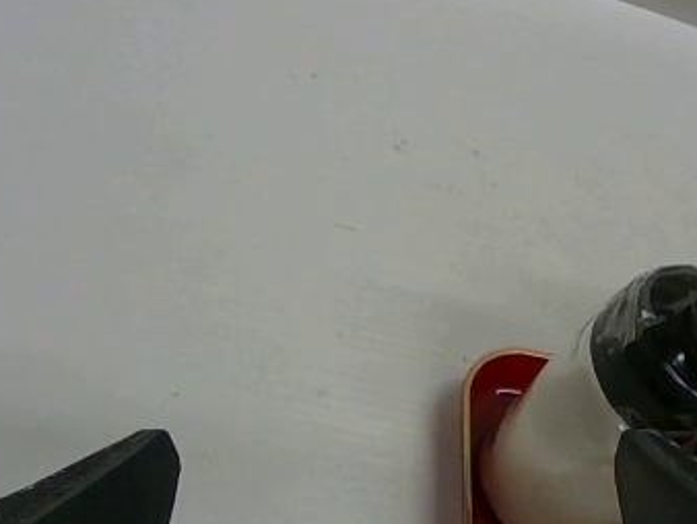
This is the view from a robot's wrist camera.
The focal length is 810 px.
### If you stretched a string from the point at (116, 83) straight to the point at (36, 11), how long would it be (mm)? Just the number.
55

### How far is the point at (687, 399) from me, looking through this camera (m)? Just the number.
0.213

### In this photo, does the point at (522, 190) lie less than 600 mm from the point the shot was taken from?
yes

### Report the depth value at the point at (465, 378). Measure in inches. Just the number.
12.3

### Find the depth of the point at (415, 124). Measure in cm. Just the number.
42.9

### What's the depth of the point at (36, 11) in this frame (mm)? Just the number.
402

